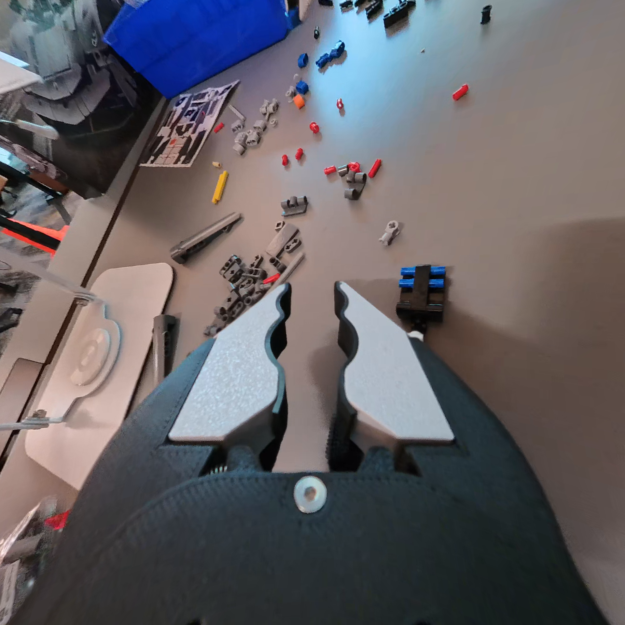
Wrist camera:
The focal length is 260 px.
Pixel (x=432, y=577) has a depth from the camera of 40 mm.
The direct distance between pixel (x=615, y=478) and pixel (x=236, y=251) works out to 276 mm.
Along the camera's viewing axis, pixel (x=236, y=251) is 255 mm out.
